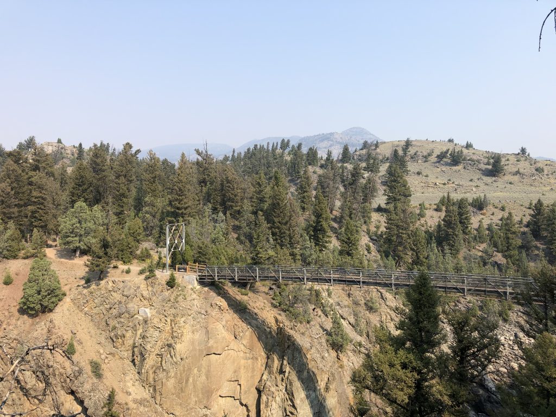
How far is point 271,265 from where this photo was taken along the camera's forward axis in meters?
39.1

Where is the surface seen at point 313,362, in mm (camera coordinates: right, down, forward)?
(3670, 16189, 35312)

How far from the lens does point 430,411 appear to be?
20125mm

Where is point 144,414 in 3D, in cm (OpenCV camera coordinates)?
(-1216, 1867, 3061)

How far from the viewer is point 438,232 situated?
71.5m

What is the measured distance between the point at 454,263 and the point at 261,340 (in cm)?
4338

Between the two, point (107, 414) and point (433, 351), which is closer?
point (433, 351)

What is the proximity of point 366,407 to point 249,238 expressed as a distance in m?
41.1

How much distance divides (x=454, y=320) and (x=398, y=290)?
853 cm

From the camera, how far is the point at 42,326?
32344 mm

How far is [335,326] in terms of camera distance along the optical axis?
39.9 meters

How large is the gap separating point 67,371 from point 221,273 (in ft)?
53.7

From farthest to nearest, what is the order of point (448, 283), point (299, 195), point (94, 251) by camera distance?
point (299, 195)
point (94, 251)
point (448, 283)

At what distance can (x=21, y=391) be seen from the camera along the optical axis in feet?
97.0

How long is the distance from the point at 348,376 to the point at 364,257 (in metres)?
25.9

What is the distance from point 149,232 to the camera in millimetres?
55875

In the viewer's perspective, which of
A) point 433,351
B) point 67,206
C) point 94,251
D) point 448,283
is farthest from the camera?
point 67,206

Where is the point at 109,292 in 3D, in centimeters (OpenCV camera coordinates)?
(-1780, 894, 3569)

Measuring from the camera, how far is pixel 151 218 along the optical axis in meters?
55.2

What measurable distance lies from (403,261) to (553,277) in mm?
40323

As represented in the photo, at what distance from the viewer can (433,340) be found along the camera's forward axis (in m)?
21.5

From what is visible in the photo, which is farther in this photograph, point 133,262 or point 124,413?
point 133,262

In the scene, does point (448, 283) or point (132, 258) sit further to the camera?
point (132, 258)
